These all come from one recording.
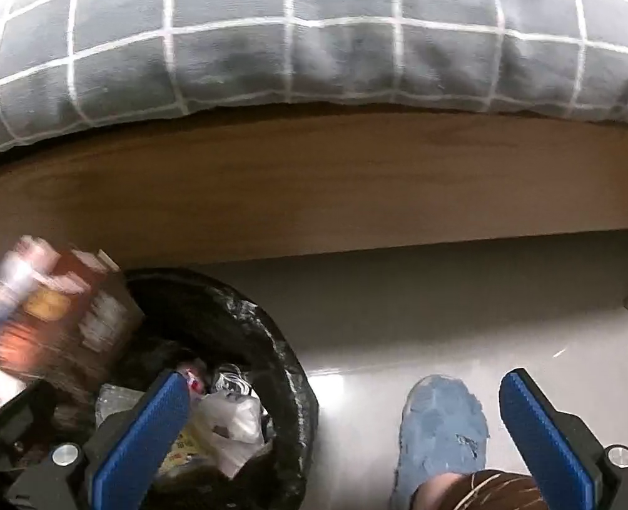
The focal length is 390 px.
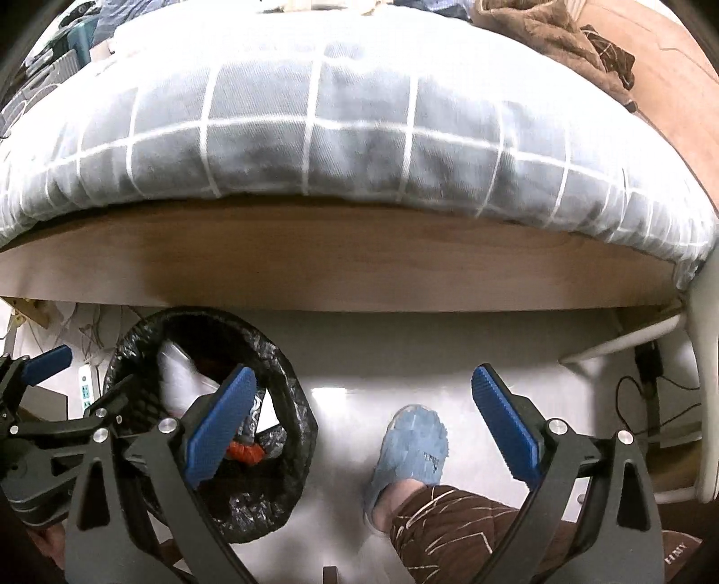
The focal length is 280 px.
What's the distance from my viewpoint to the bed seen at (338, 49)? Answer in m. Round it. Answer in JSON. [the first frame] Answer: {"answer_m": 0.14}
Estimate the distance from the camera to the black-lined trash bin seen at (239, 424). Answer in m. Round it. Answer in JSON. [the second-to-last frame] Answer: {"answer_m": 0.40}
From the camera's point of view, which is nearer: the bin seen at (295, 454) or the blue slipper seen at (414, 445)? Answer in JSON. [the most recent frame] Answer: {"answer": "bin"}
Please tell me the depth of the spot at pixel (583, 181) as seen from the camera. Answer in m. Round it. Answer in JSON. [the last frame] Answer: {"answer_m": 0.12}
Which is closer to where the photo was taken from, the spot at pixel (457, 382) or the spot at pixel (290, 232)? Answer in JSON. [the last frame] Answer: {"answer": "spot at pixel (290, 232)"}
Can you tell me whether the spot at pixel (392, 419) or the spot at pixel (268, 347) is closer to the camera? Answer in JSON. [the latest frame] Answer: {"answer": "spot at pixel (268, 347)"}
